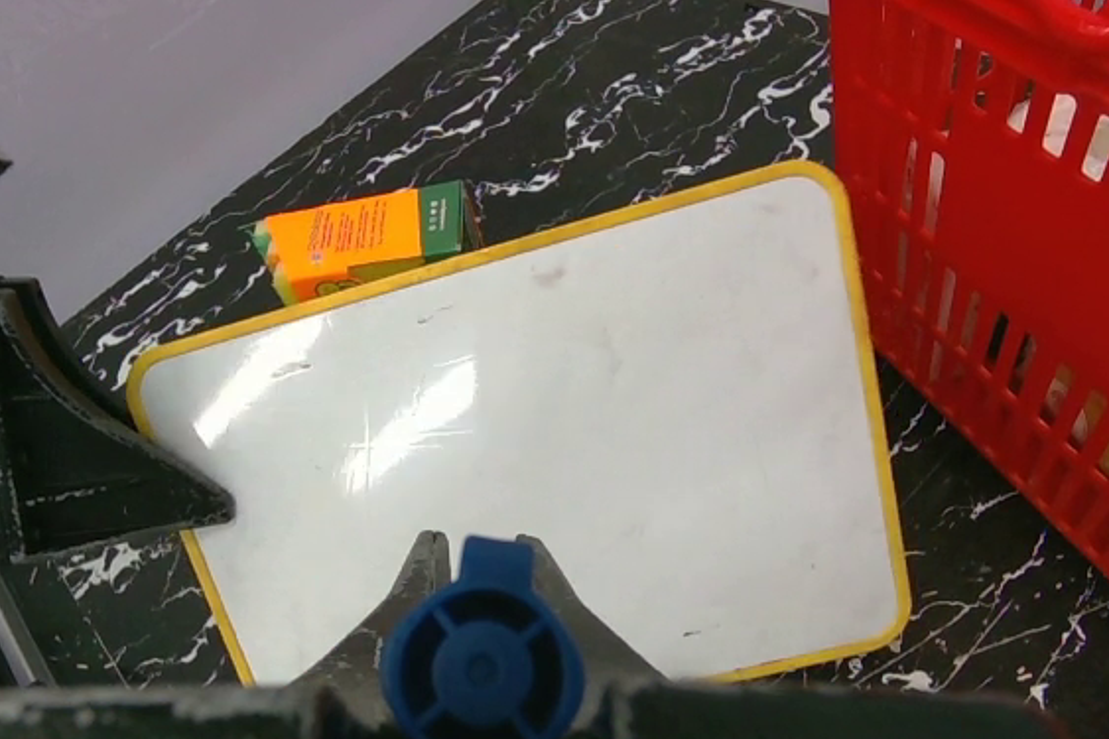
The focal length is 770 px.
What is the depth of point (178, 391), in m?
0.322
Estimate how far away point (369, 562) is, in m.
0.331
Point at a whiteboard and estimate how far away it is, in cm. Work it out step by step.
Pixel: (639, 389)
Endpoints: (206, 585), (876, 392)
Span in the image = sqrt((876 - 206)^2 + (585 - 392)^2) = 697 px
Physical span ≈ 29.1 cm
Depth = focal length * physical span / span in the image = 770 * 29.1 / 697 = 32.1 cm
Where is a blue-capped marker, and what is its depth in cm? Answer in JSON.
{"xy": [513, 667], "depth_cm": 6.9}
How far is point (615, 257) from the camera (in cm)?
29.3
